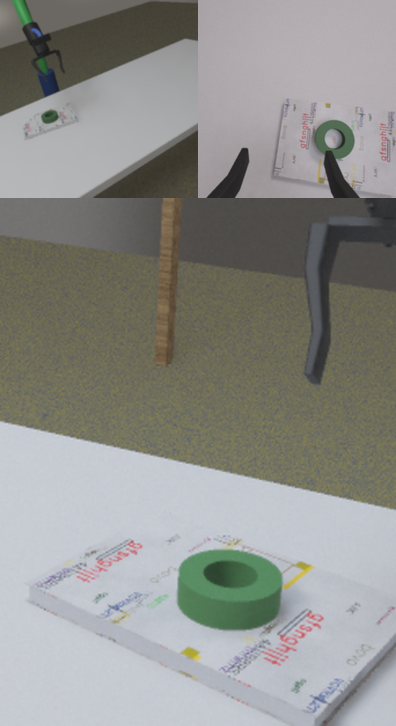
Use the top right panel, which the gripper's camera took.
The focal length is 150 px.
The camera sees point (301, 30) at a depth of 13 in.
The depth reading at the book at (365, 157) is 10 in.
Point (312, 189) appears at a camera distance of 10 in.
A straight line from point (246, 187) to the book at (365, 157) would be 8 in long.
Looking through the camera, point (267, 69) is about 12 in away.
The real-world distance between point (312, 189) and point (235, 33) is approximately 14 in.
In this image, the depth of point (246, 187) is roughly 10 in.
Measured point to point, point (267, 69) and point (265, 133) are 5 in apart.
